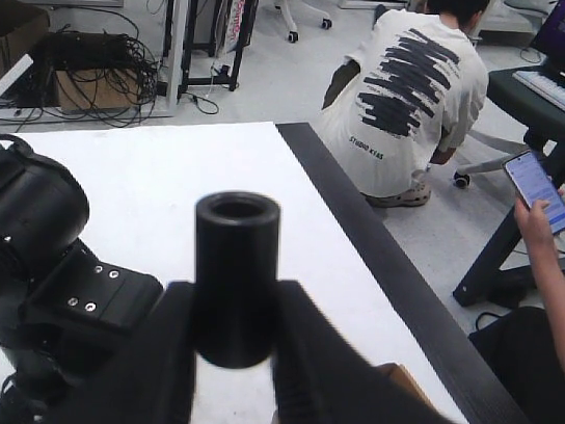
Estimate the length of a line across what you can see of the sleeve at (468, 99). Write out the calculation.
Real span ≈ 29.4 cm
Opposite edges: (438, 148), (486, 70)
Apparent span = √((486 − 438)² + (148 − 70)²) = 92 px
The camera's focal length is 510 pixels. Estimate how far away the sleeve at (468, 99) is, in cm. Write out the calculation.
Depth = focal length × real span / apparent span = 510 × 29.4 / 92 = 163.0 cm
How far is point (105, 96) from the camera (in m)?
1.961
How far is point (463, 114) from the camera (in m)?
1.651
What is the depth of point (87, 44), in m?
2.092
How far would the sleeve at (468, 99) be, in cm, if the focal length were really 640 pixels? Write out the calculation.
Depth = focal length × real span / apparent span = 640 × 29.4 / 92 = 204.5 cm
